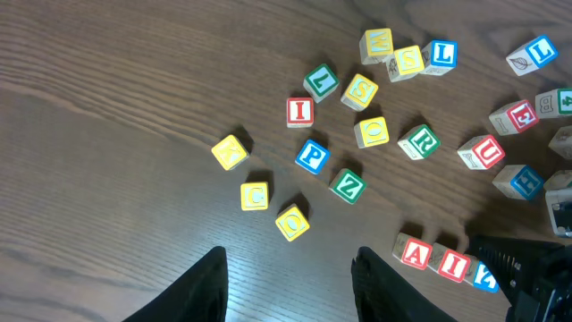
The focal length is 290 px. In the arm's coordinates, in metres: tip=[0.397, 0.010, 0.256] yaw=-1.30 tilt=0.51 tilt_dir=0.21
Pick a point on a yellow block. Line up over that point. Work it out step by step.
Yellow block: pixel (292, 224)
Where the gripper would land: (280, 200)
Error right in the picture ≈ 0.014 m
Error up in the picture ≈ -0.025 m
Picture right, in the arm's axes = (cos(yaw), sin(yaw)) = (cos(-1.30), sin(-1.30)) = (0.267, -0.964)
Picture up, in the arm's axes = (-sin(yaw), cos(yaw)) = (0.964, 0.267)
Move = error right × picture right + error up × picture up = 0.014 × (0.267, -0.964) + (-0.025) × (0.964, 0.267) = (-0.020, -0.020) m
Goal = tip + move = (0.397, 0.010) + (-0.020, -0.020) = (0.377, -0.010) m
Distance to move = √((-0.020)² + (-0.020)²) = 0.028 m
Lined up before the move (within 0.02 m)? 0.028 ≥ 0.02, so no
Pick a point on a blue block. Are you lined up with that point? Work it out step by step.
Blue block: pixel (313, 157)
Where the gripper would land: (280, 200)
Error right in the picture ≈ 0.037 m
Error up in the picture ≈ 0.050 m
Picture right, in the arm's axes = (cos(yaw), sin(yaw)) = (cos(-1.30), sin(-1.30)) = (0.267, -0.964)
Picture up, in the arm's axes = (-sin(yaw), cos(yaw)) = (0.964, 0.267)
Move = error right × picture right + error up × picture up = 0.037 × (0.267, -0.964) + 0.050 × (0.964, 0.267) = (0.058, -0.022) m
Goal = tip + move = (0.397, 0.010) + (0.058, -0.022) = (0.455, -0.012) m
Distance to move = √(0.058² + (-0.022)²) = 0.062 m
Lined up (within 0.02 m)? 0.062 ≥ 0.02, so no
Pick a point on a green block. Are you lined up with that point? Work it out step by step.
Green block: pixel (349, 186)
Where the gripper would land: (280, 200)
Error right in the picture ≈ 0.078 m
Error up in the picture ≈ 0.018 m
Picture right, in the arm's axes = (cos(yaw), sin(yaw)) = (cos(-1.30), sin(-1.30)) = (0.267, -0.964)
Picture up, in the arm's axes = (-sin(yaw), cos(yaw)) = (0.964, 0.267)
Move = error right × picture right + error up × picture up = 0.078 × (0.267, -0.964) + 0.018 × (0.964, 0.267) = (0.038, -0.070) m
Goal = tip + move = (0.397, 0.010) + (0.038, -0.070) = (0.435, -0.060) m
Distance to move = √(0.038² + (-0.070)²) = 0.080 m
Lined up (within 0.02 m)? 0.080 ≥ 0.02, so no
